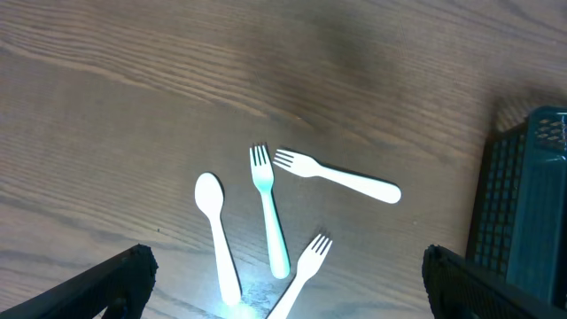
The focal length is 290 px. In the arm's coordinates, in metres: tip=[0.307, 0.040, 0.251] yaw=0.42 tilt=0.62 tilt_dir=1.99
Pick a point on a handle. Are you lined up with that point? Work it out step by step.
Handle: pixel (276, 244)
Spot straight below the gripper: (284, 221)
Gap right in the picture ≈ -0.010 m
Gap up in the picture ≈ -0.026 m
Picture right, in the arm's axes = (cos(yaw), sin(yaw)) = (cos(0.42), sin(0.42)) = (0.913, 0.408)
Picture up, in the arm's axes = (-sin(yaw), cos(yaw)) = (-0.408, 0.913)
Move = gap right × picture right + gap up × picture up = -0.010 × (0.913, 0.408) + (-0.026) × (-0.408, 0.913) = (0.001, -0.028) m
New position = tip + move = (0.307, 0.040) + (0.001, -0.028) = (0.308, 0.012) m
Distance to move = √(0.001² + (-0.028)²) = 0.028 m
Lined up (within 0.02 m)? 0.028 ≥ 0.02, so no
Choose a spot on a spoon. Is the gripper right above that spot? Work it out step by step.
Spoon: pixel (209, 198)
Spot straight below the gripper: (284, 221)
Gap right in the picture ≈ -0.093 m
Gap up in the picture ≈ 0.026 m
Picture right, in the arm's axes = (cos(yaw), sin(yaw)) = (cos(0.42), sin(0.42)) = (0.913, 0.408)
Picture up, in the arm's axes = (-sin(yaw), cos(yaw)) = (-0.408, 0.913)
Move = gap right × picture right + gap up × picture up = -0.093 × (0.913, 0.408) + 0.026 × (-0.408, 0.913) = (-0.096, -0.014) m
New position = tip + move = (0.307, 0.040) + (-0.096, -0.014) = (0.211, 0.026) m
Distance to move = √((-0.096)² + (-0.014)²) = 0.097 m
Lined up (within 0.02 m)? 0.097 ≥ 0.02, so no
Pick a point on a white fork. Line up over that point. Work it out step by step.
White fork: pixel (292, 160)
Spot straight below the gripper: (284, 221)
Gap right in the picture ≈ 0.009 m
Gap up in the picture ≈ 0.075 m
Picture right, in the arm's axes = (cos(yaw), sin(yaw)) = (cos(0.42), sin(0.42)) = (0.913, 0.408)
Picture up, in the arm's axes = (-sin(yaw), cos(yaw)) = (-0.408, 0.913)
Move = gap right × picture right + gap up × picture up = 0.009 × (0.913, 0.408) + 0.075 × (-0.408, 0.913) = (-0.022, 0.072) m
New position = tip + move = (0.307, 0.040) + (-0.022, 0.072) = (0.285, 0.112) m
Distance to move = √((-0.022)² + 0.072²) = 0.075 m
Lined up before moving (within 0.02 m)? 0.075 ≥ 0.02, so no
